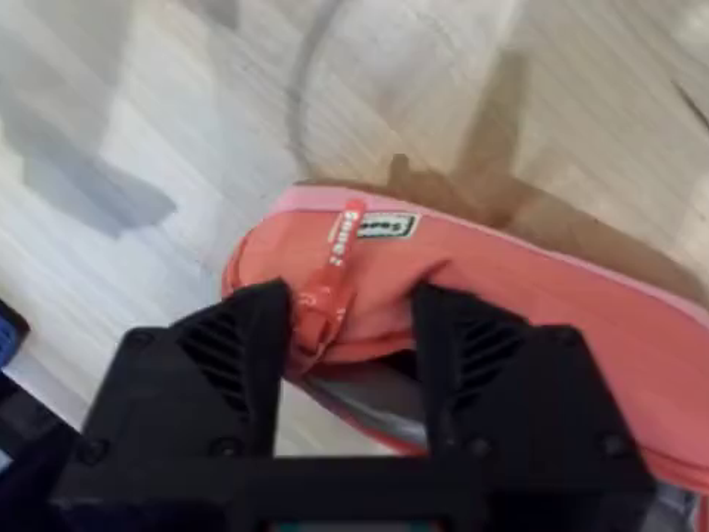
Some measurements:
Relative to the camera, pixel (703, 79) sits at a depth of 20.2 centimetres.
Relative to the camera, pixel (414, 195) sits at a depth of 25.6 centimetres.
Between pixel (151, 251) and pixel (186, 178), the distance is 5.8 centimetres.
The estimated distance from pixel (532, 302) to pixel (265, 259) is 11.2 centimetres.
